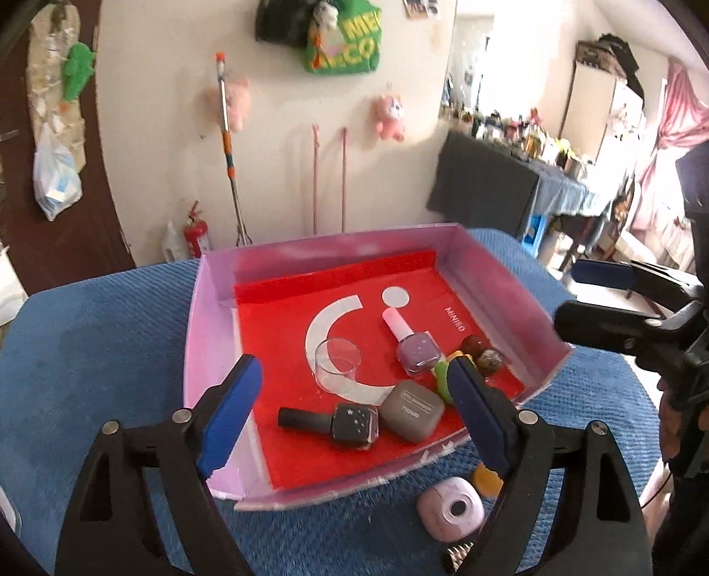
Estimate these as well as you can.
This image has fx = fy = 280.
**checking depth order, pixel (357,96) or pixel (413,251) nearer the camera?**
Pixel (413,251), it seems.

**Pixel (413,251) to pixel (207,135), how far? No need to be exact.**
Close to 116 centimeters.

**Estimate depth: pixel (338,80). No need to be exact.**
Maybe 102 centimeters.

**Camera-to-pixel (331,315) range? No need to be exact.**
30 centimeters, roughly.

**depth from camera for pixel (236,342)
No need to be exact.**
I'd say 26 centimeters.

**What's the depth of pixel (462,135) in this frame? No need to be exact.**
128 centimeters from the camera.

